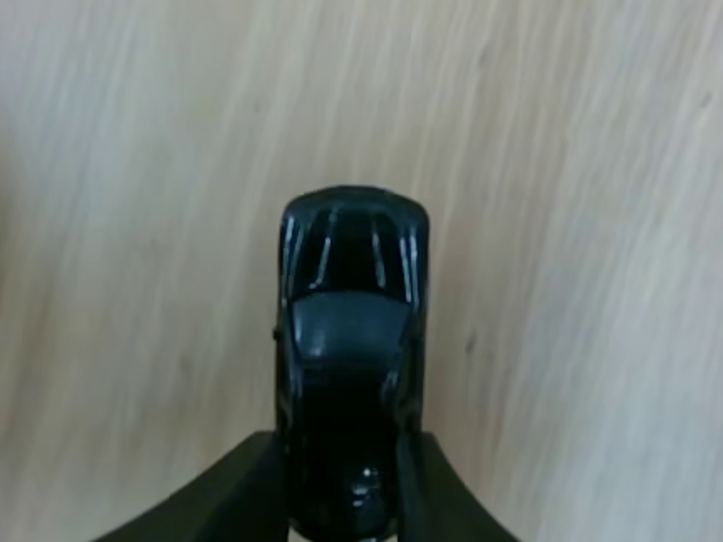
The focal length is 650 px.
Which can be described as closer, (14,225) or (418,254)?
(418,254)

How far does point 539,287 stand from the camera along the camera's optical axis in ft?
0.483

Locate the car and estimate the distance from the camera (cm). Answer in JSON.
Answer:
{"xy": [349, 358], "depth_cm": 11.3}

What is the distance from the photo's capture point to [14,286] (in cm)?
15.6

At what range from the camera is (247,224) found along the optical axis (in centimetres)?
15.3

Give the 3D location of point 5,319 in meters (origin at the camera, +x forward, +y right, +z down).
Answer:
(0.156, -0.082, 0.011)

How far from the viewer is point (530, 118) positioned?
5.88 inches

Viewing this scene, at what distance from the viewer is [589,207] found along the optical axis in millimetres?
147

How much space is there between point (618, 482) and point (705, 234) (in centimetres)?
6.1

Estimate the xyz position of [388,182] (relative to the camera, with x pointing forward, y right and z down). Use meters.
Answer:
(0.151, 0.006, -0.021)

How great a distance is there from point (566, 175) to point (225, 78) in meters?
0.083

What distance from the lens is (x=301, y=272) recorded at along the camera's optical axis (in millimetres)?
115

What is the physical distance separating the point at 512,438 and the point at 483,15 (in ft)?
0.324

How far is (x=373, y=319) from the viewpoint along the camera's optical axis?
0.113 m

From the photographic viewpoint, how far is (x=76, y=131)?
15.7 centimetres

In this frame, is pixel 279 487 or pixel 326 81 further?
pixel 326 81

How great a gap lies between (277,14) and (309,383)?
3.58 inches
